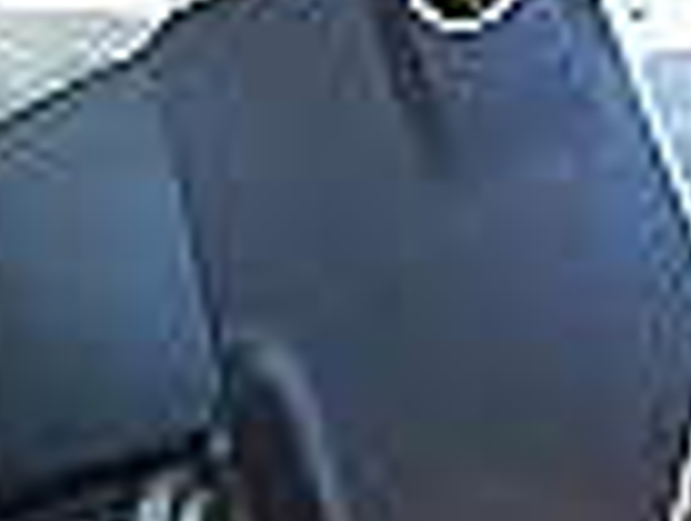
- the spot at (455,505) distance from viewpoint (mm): 399
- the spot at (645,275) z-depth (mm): 392
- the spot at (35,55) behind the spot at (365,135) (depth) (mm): 363
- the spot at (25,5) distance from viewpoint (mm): 824
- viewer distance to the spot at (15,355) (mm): 539
